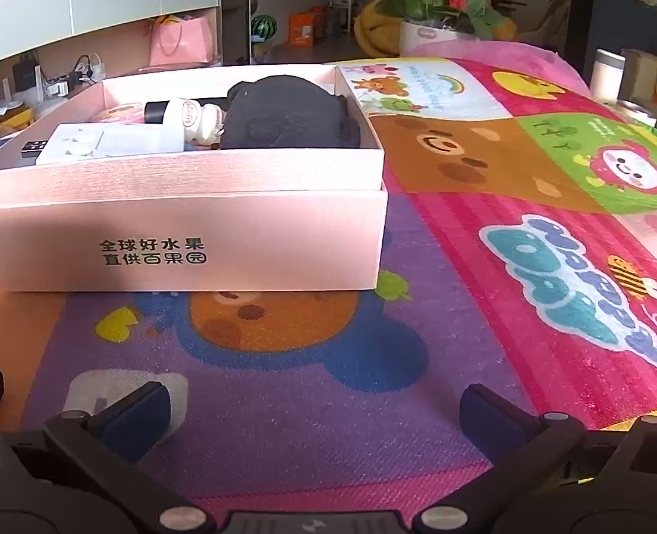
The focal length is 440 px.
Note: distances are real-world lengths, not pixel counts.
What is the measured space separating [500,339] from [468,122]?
1.141ft

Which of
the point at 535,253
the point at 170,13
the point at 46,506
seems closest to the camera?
the point at 46,506

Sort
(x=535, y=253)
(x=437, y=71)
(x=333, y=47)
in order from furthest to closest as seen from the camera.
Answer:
1. (x=333, y=47)
2. (x=437, y=71)
3. (x=535, y=253)

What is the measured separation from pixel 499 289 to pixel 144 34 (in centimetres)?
231.4

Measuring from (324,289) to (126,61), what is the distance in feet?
7.199

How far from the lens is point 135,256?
18.1 centimetres

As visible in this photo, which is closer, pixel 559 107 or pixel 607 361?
pixel 607 361

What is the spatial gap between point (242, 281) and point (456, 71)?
0.511m

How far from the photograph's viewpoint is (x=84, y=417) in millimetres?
84

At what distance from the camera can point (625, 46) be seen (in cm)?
157.7

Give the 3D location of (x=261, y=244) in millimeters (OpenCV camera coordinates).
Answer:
(-28, -10, 183)

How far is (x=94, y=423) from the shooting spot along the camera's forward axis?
84mm

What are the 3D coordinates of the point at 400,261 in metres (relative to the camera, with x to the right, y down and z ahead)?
(0.037, -0.003, 0.224)

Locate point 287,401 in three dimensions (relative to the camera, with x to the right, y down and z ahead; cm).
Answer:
(-1.4, 4.7, 15.1)

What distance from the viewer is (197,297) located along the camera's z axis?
0.194 meters

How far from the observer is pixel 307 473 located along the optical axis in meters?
0.129

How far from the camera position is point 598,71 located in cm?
70.9

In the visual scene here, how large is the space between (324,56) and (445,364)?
12.053 ft

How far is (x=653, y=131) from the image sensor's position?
47.5 centimetres

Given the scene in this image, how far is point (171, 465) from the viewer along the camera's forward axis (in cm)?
12.7

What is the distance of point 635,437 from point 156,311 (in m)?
0.181

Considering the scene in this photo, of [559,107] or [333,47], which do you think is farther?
[333,47]
